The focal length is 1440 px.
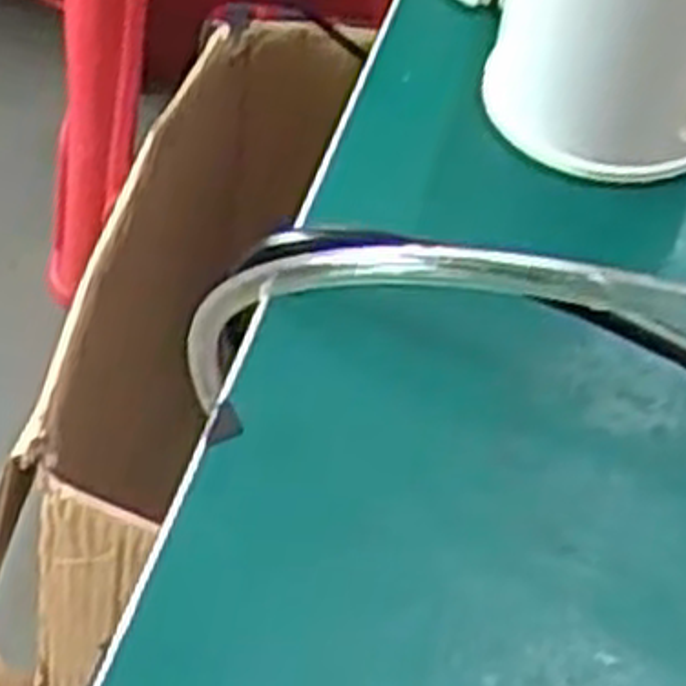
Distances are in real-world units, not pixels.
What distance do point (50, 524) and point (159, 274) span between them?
1.150 feet

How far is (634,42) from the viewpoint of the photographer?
295 mm

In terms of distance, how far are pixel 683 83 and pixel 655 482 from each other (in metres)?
0.087

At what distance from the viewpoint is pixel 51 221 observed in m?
1.369

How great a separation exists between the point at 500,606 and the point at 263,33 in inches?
24.52

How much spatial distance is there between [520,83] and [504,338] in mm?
72

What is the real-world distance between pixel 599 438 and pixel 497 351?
2.6 centimetres

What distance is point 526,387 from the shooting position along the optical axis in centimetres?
28.1

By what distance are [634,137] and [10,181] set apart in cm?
113.9

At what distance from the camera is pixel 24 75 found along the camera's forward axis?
55.55 inches

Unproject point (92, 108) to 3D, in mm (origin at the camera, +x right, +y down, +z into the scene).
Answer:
(-223, -208, 1278)

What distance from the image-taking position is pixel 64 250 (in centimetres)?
128.7

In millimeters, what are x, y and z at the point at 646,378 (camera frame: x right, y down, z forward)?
(58, 7, 279)

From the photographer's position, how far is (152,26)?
1161 millimetres

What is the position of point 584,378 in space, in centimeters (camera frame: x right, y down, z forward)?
(4.6, 0.7, 27.9)

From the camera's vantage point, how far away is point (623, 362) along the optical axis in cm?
27.9

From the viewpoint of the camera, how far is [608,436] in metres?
0.278

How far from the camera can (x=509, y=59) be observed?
1.072 feet
